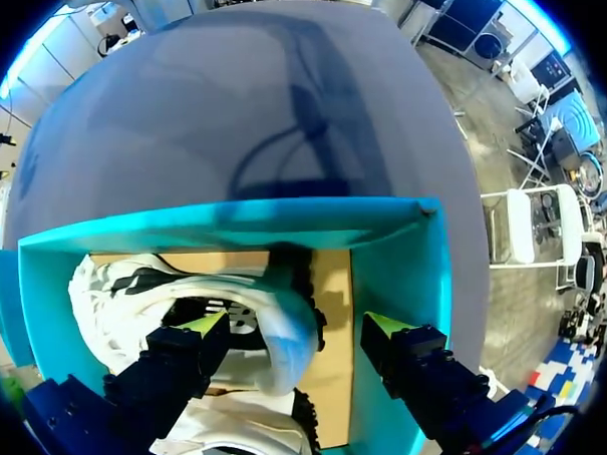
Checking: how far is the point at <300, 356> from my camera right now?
8.9 cm
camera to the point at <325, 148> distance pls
23.6 cm
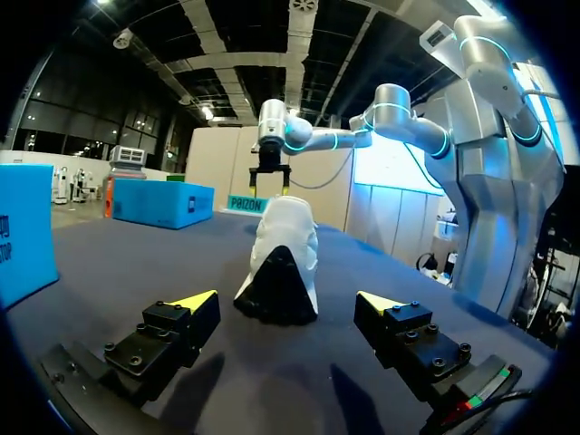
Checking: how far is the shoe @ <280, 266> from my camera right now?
16.9 cm
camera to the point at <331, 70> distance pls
373.1 cm
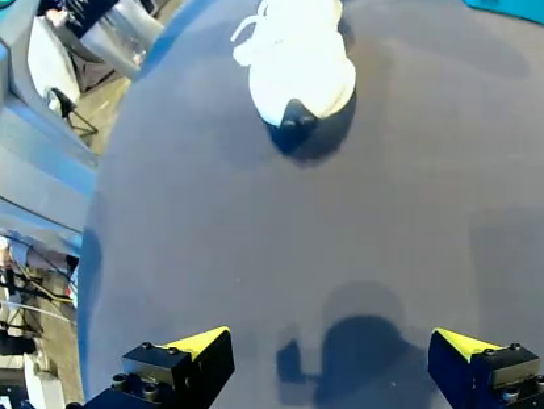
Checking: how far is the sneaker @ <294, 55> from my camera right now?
22.7 cm
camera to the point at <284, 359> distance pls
21.2 cm
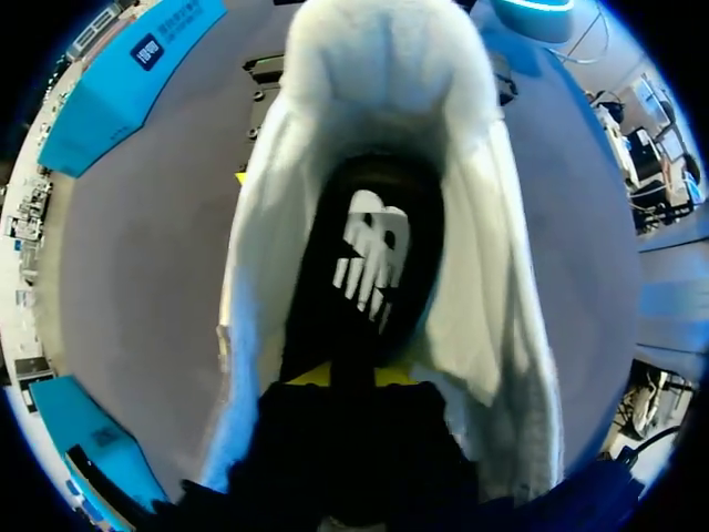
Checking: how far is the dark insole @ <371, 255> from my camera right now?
11.3 cm
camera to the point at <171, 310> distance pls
14.2 cm
